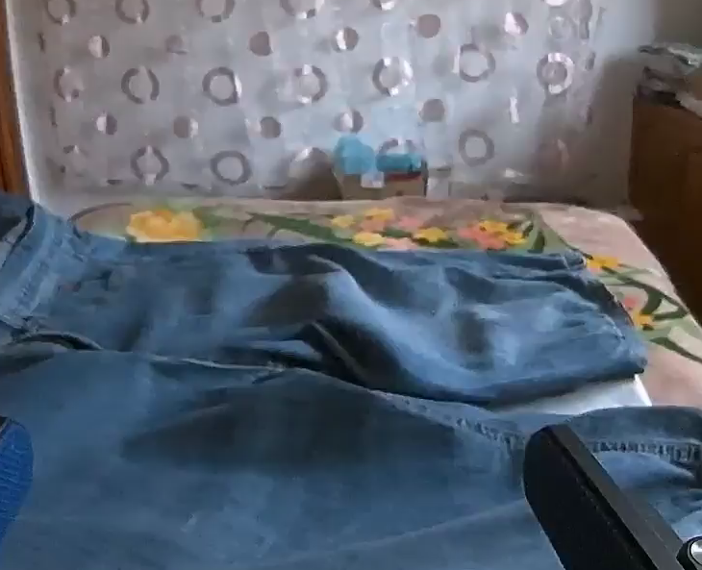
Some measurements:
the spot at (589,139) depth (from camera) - 2104mm
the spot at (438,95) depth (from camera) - 2095mm
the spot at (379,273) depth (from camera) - 501mm
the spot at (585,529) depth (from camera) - 85mm
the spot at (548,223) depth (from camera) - 1451mm
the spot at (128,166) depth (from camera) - 2218mm
